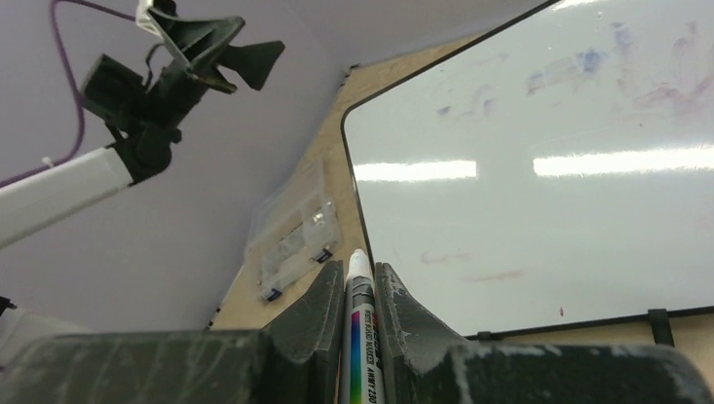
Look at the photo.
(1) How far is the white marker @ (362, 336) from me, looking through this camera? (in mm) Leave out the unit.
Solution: 102
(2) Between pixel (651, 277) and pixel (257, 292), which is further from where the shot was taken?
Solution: pixel (257, 292)
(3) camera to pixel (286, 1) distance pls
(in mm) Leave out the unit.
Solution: 970
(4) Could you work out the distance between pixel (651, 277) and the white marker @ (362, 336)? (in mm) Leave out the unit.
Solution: 338
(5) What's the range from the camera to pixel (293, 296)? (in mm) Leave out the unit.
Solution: 701
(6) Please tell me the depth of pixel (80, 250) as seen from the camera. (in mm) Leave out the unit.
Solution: 726
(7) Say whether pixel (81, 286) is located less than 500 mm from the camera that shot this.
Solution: nope
